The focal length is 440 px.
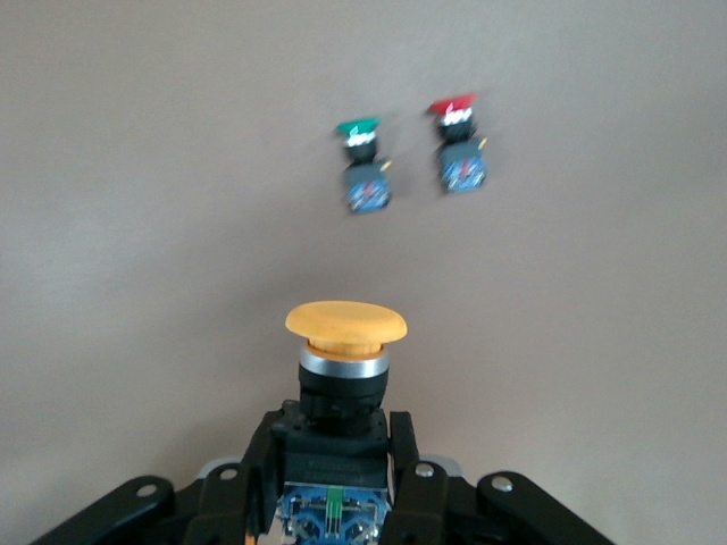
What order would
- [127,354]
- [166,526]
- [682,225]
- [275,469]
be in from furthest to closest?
[127,354], [682,225], [275,469], [166,526]

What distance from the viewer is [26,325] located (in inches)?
18.49

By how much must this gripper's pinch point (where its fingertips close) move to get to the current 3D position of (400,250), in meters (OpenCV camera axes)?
(0.044, -0.083, 0.269)

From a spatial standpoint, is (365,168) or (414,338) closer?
(365,168)

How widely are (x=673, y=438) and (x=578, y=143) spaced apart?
0.35 meters

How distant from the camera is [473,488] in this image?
0.377 feet

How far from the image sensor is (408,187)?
415 mm

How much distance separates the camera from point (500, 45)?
0.38m

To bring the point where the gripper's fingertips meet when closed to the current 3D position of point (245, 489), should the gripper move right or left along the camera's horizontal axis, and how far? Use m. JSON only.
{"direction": "left", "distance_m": 0.019}

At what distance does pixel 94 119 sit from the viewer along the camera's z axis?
40.4cm

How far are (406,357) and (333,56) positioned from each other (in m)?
0.30

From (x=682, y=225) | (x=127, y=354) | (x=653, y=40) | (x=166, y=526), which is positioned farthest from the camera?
(x=127, y=354)

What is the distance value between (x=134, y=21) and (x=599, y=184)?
1.447 ft

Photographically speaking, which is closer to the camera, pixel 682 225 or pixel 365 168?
pixel 365 168

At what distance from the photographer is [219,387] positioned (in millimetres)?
486

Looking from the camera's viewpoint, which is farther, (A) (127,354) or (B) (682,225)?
(A) (127,354)

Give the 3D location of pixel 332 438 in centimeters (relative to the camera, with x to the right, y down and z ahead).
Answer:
(-1.1, 5.3, 14.1)

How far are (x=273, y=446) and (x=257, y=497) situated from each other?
18 mm

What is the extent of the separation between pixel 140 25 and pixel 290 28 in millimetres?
131

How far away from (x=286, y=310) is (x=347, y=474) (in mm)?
325

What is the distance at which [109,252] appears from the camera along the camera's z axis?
0.44 m

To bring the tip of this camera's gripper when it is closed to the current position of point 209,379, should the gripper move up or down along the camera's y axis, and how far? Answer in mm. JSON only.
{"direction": "down", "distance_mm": 57}

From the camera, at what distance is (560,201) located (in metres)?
0.41

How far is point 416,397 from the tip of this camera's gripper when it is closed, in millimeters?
334

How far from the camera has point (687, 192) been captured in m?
0.41

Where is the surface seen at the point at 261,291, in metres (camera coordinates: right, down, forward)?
(-0.107, 0.017, 0.450)

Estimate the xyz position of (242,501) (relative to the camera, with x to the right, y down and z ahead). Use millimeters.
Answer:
(-29, 54, 103)
